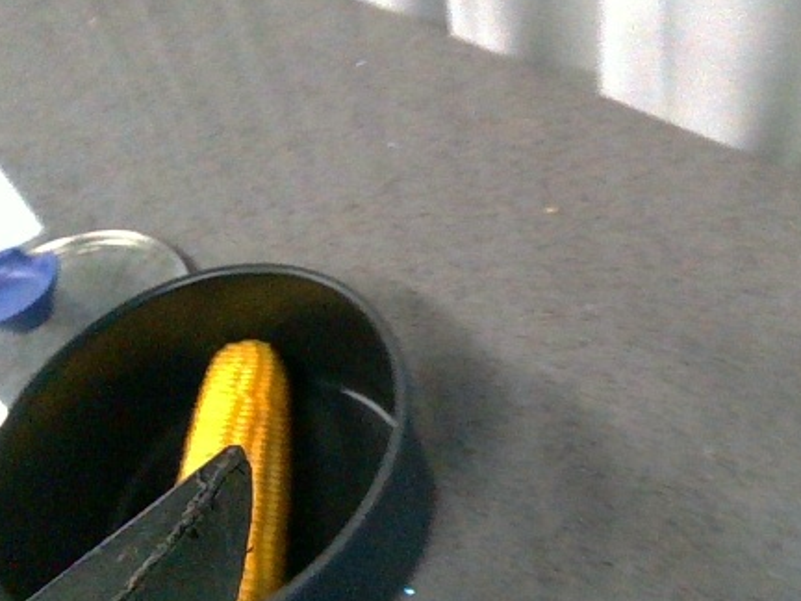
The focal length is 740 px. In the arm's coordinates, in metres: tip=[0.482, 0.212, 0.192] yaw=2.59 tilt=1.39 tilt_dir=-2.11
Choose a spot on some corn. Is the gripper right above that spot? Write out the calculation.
Corn: pixel (243, 409)
Where the gripper would land: below the image
Error right in the image ~ -0.131 m
Error up in the image ~ 0.161 m
Image right, in the arm's axes = (cos(yaw), sin(yaw)) = (cos(2.59), sin(2.59)) = (-0.852, 0.524)
Image up, in the arm's axes = (-sin(yaw), cos(yaw)) = (-0.524, -0.852)
Move = error right * image right + error up * image up = -0.131 * (-0.852, 0.524) + 0.161 * (-0.524, -0.852) = (0.027, -0.206) m
New position = tip + move = (0.482, 0.212) + (0.027, -0.206) = (0.509, 0.006) m
Length of the move = sqrt(0.027**2 + (-0.206)**2) = 0.208 m
Lined up (within 0.02 m)? 0.208 >= 0.02, so no
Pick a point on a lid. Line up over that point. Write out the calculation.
Lid: pixel (21, 303)
Where the gripper would land: below the image
Error right in the image ~ -0.278 m
Error up in the image ~ 0.241 m
Image right, in the arm's axes = (cos(yaw), sin(yaw)) = (cos(2.59), sin(2.59)) = (-0.852, 0.524)
Image up, in the arm's axes = (-sin(yaw), cos(yaw)) = (-0.524, -0.852)
Move = error right * image right + error up * image up = -0.278 * (-0.852, 0.524) + 0.241 * (-0.524, -0.852) = (0.111, -0.351) m
New position = tip + move = (0.482, 0.212) + (0.111, -0.351) = (0.593, -0.139) m
Length of the move = sqrt(0.111**2 + (-0.351)**2) = 0.368 m
Lined up to begin with (within 0.02 m)? 0.368 >= 0.02, so no
